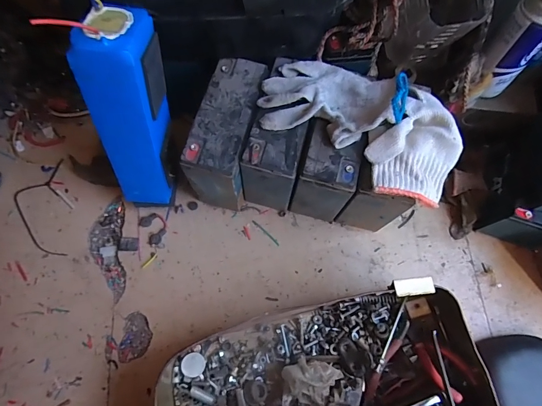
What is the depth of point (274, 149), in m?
0.512
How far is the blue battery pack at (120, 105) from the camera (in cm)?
46.7
